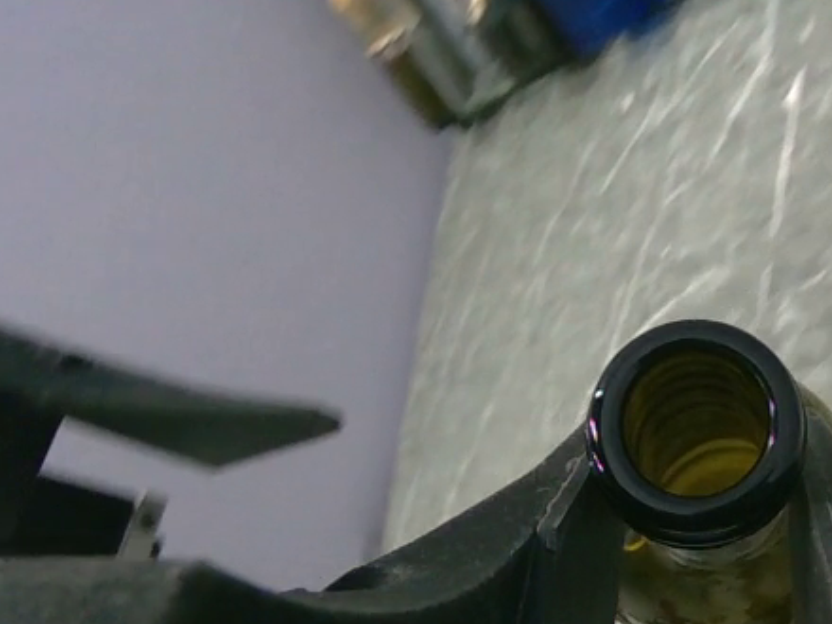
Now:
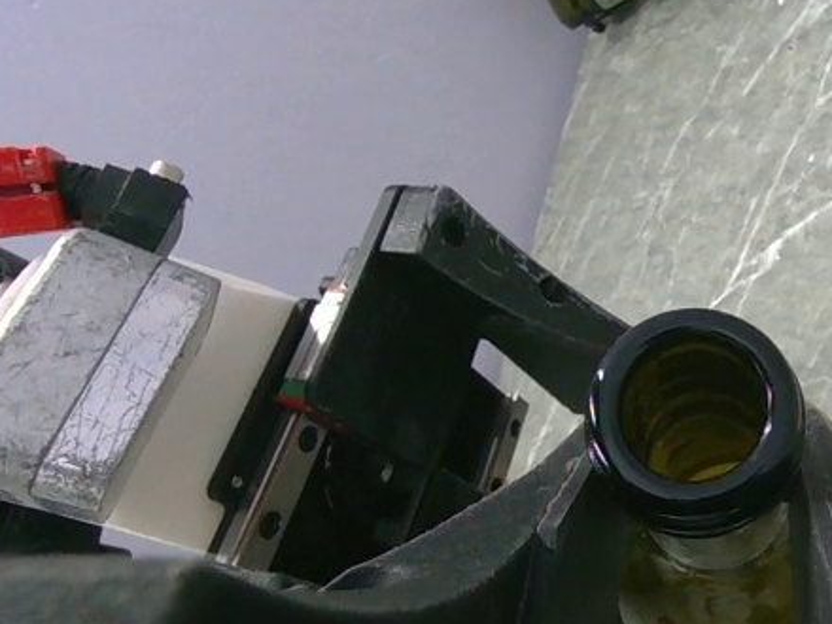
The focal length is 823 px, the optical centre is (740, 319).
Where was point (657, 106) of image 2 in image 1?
[524, 203]
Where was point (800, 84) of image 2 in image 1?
[651, 183]
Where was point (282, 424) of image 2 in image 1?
moved
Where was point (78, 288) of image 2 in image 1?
moved
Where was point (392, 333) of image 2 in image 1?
moved
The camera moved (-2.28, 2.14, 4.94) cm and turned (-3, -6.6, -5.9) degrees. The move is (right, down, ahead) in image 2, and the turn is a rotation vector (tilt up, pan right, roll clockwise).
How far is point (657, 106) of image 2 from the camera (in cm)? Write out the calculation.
Match in image 1: (524, 203)
Lens distortion: small
Without the rotation = (524, 203) rotated by (3, 6.6, 5.9) degrees = (636, 145)
Parallax in y = 145 - 106 = 39 px
Pixels from centre = 145 - 319 = -174 px
Depth = (focal length · move down - pixels from centre · move ahead) / parallax = (823 · 2.14 - (-174) · 4.94) / 39 = (1761.22 - (-859.56)) / 39 = 2620.78 / 39 = 67.2 cm
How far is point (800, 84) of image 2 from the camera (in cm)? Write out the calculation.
Match in image 1: (651, 183)
Lens distortion: small
Without the rotation = (651, 183) rotated by (3, 6.6, 5.9) degrees = (762, 135)
Parallax in y = 135 - 84 = 51 px
Pixels from centre = 135 - 319 = -184 px
Depth = (focal length · move down - pixels from centre · move ahead) / parallax = (823 · 2.14 - (-184) · 4.94) / 51 = (1761.22 - (-908.96)) / 51 = 2670.18 / 51 = 52.4 cm
